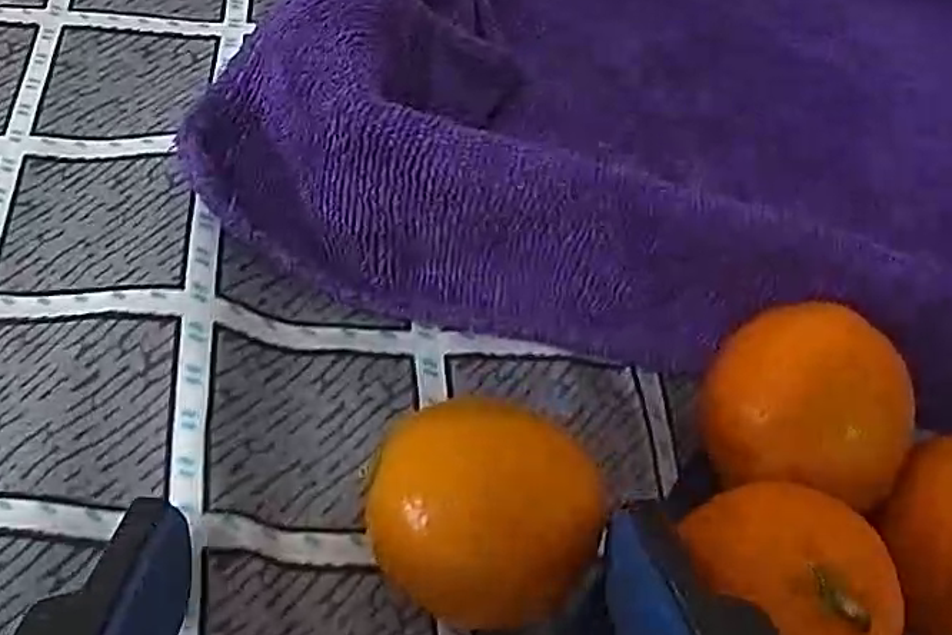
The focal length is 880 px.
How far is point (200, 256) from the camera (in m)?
0.151
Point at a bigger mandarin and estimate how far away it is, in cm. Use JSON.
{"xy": [482, 496], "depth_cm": 11.2}
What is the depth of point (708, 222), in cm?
13.8
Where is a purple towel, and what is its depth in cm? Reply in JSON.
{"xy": [665, 83], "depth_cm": 21.4}
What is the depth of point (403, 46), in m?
0.159
